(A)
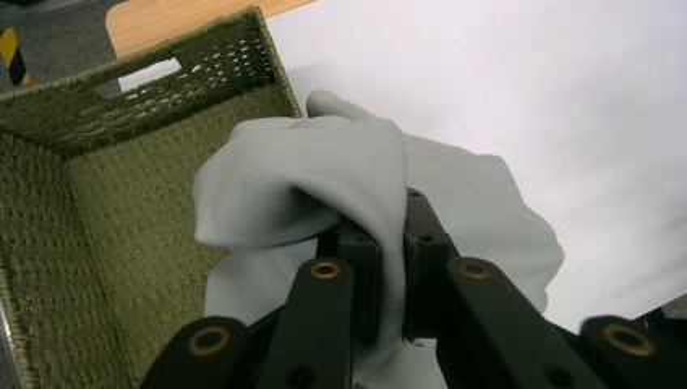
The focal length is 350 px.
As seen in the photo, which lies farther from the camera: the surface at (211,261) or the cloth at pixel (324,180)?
The surface at (211,261)

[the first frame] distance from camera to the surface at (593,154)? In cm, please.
42.6cm

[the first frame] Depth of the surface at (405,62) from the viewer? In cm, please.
43.1cm

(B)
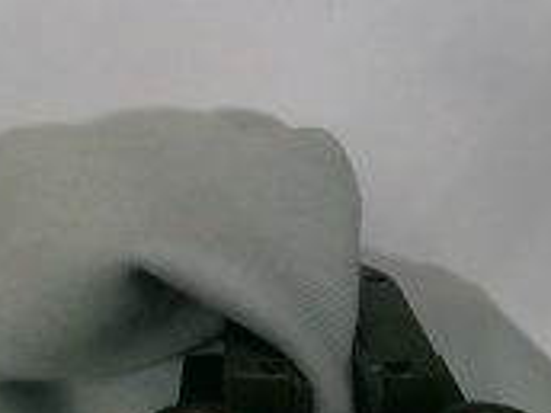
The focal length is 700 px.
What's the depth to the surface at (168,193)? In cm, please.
9.9cm

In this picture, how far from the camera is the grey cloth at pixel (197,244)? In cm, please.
9.1cm

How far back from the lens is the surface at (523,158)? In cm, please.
35.3cm

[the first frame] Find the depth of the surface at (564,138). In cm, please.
42.8cm

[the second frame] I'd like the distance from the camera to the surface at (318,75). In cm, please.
35.2cm

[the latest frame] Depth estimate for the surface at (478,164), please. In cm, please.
34.9cm

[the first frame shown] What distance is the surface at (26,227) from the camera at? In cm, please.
29.9cm

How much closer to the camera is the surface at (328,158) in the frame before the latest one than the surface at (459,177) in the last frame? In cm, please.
25.3cm

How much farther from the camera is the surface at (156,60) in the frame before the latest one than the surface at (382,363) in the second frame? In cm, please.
23.1cm

